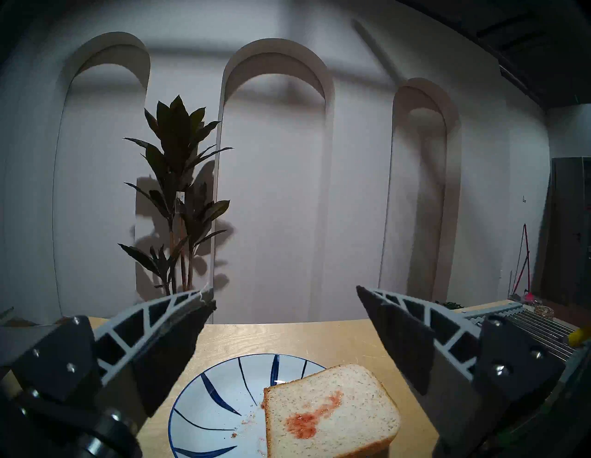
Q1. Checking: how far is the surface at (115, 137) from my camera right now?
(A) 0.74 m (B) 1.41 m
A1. B

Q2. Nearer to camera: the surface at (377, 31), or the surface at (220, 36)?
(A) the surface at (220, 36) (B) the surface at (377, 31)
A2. A

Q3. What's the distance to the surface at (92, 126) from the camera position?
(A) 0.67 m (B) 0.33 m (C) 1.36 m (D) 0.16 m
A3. C

